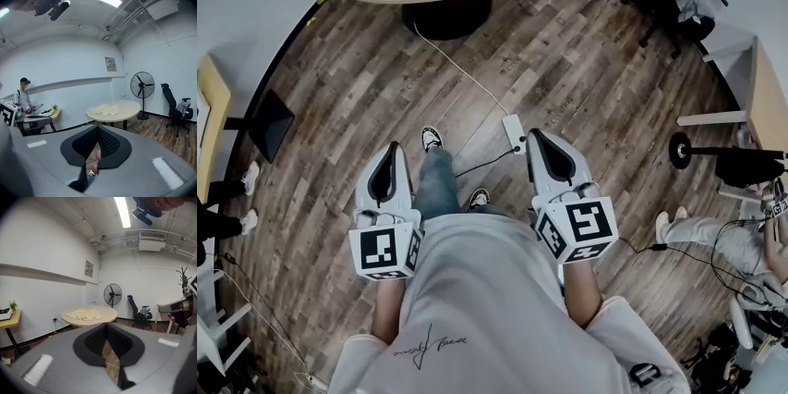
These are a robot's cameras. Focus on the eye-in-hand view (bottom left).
[request] camera to the round wooden table near (110,312) distance pls
(A) 6.3 ft
(B) 3.1 ft
[reply] B
[request] Between the black office chair near (133,306) and the standing fan near (113,295), which is further from where the shot was taken?
(A) the standing fan
(B) the black office chair
[reply] A
[request] Guess how far the surface at (95,246) is from the lens.
(A) 6.4 ft
(B) 9.5 ft
(C) 4.4 ft
[reply] A
